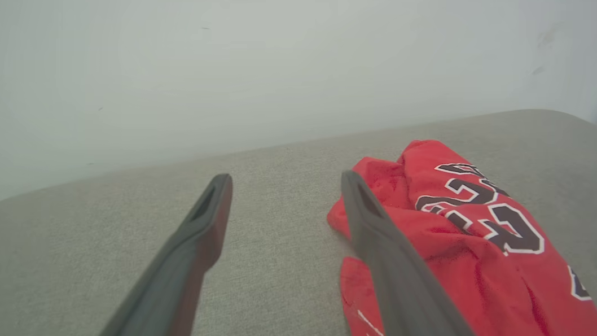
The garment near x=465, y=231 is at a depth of 7.9 in.
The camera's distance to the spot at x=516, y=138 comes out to 17.8 in.
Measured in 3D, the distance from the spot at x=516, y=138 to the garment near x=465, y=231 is 14.2 in.
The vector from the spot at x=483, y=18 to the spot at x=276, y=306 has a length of 27.9 in.
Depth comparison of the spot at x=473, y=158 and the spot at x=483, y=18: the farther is the spot at x=483, y=18.
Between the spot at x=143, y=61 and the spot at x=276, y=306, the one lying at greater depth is the spot at x=143, y=61.
